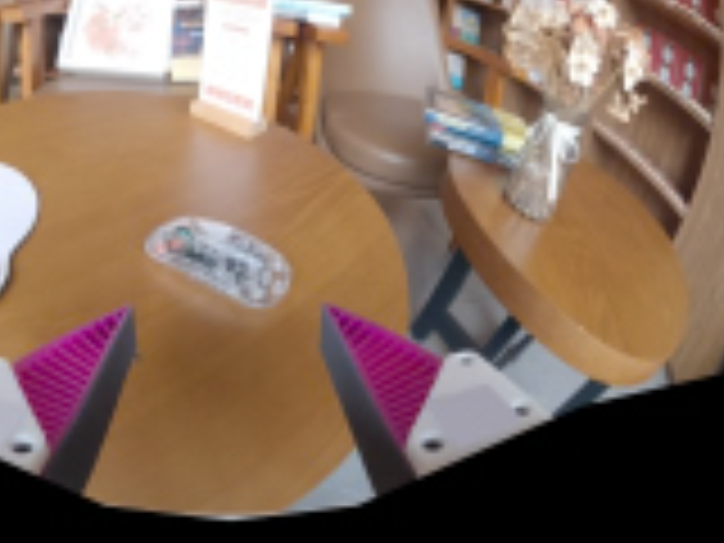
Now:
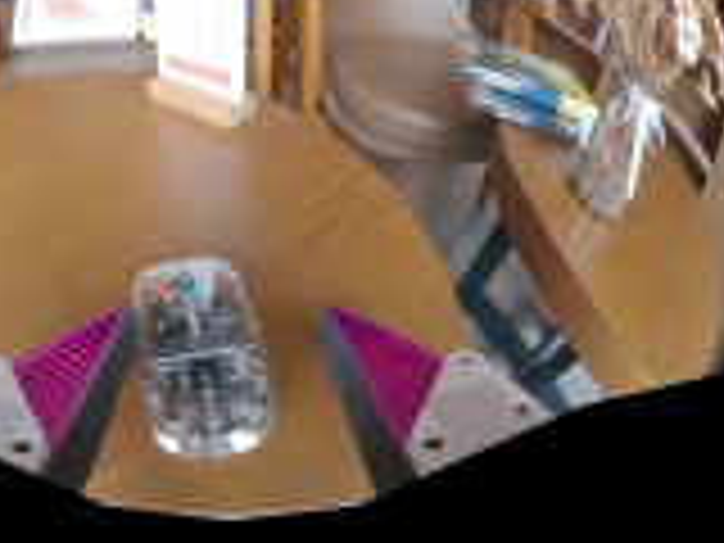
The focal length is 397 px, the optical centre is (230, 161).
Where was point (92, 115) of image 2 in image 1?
[148, 120]
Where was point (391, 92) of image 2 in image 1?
[372, 136]
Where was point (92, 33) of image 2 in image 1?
[127, 68]
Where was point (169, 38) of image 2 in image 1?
[210, 73]
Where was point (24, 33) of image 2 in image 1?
[69, 59]
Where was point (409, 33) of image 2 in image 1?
[395, 93]
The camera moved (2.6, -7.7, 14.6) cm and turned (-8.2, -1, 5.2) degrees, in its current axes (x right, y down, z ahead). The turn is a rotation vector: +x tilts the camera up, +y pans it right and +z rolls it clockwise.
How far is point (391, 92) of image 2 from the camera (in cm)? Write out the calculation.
Same point in image 1: (372, 136)
Lens distortion: too large to triangulate
Depth ≈ 64.5 cm
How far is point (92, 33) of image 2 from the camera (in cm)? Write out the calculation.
Same point in image 1: (127, 68)
Lens distortion: too large to triangulate
Depth ≈ 81.5 cm
